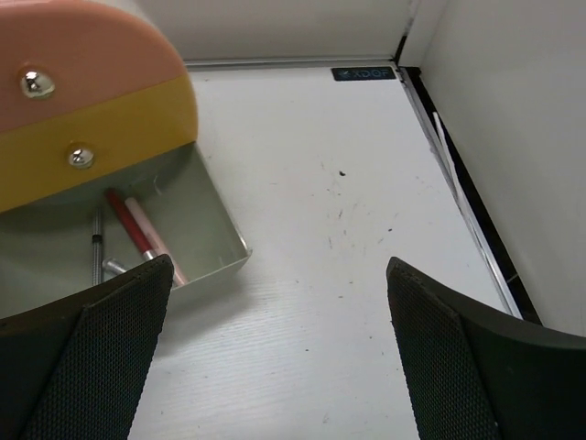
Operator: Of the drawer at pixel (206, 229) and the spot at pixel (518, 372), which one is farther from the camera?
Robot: drawer at pixel (206, 229)
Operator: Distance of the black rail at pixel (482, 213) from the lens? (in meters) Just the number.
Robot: 0.535
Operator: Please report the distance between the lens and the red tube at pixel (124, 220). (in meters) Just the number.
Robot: 0.398
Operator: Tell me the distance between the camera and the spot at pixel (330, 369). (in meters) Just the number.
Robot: 0.369
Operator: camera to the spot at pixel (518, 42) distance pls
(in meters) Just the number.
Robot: 0.456
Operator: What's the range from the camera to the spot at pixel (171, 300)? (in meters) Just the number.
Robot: 0.349
